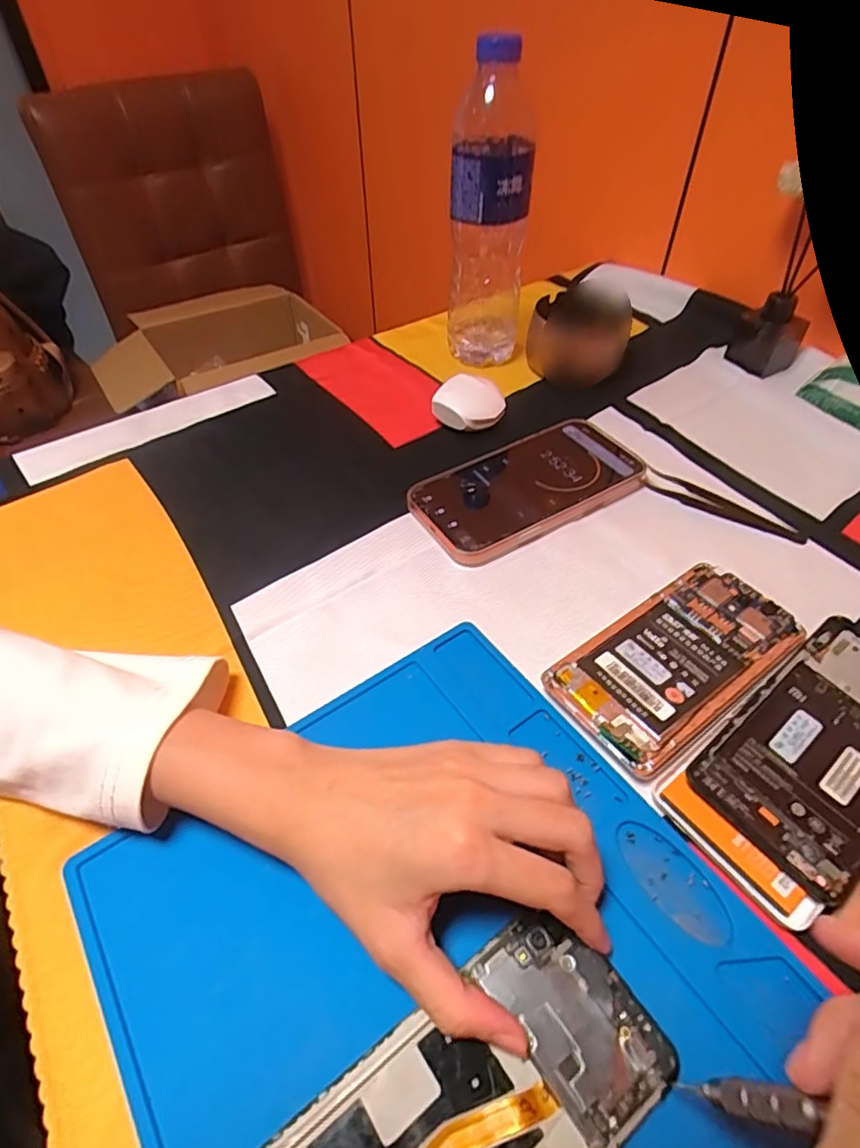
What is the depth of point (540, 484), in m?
0.418
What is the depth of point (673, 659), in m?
0.316
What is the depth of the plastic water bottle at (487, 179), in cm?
48.6
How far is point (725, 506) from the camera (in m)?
0.410
